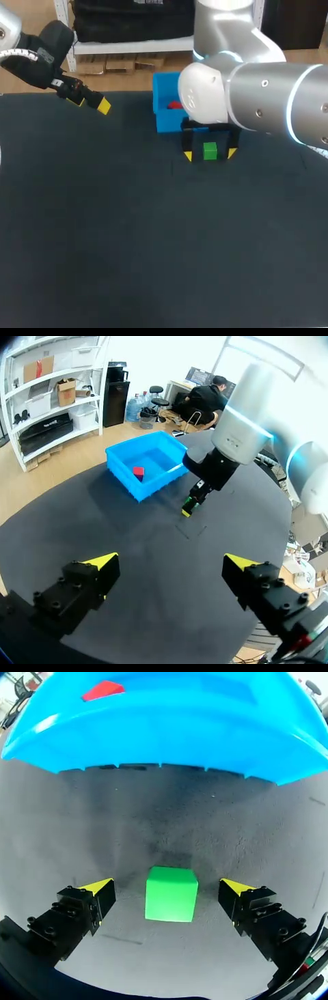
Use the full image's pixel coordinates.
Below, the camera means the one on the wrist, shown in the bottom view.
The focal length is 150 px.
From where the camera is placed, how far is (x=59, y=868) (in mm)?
115

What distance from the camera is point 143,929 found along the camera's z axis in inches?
4.45

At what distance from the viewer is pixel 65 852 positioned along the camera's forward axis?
0.11m

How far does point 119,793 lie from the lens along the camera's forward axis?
4.16 inches

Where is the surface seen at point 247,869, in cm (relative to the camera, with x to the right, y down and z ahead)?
(6.9, 2.9, 10.3)

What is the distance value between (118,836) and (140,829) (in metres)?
0.02

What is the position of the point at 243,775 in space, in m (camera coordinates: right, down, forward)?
(0.064, -0.050, 0.097)

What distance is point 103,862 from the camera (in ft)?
0.36

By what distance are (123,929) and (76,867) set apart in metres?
0.07

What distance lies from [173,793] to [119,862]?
2.67 inches

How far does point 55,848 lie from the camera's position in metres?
0.11

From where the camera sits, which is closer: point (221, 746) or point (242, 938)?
point (221, 746)

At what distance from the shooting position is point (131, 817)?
0.11 meters

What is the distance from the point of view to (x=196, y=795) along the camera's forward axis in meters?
0.10

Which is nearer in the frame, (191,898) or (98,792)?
(191,898)

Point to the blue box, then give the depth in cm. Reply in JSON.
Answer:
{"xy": [166, 733], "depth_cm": 5.6}

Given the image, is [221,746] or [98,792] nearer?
[221,746]

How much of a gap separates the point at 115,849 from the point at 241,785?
11.3 cm

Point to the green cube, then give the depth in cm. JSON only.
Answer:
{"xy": [171, 894], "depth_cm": 7.8}
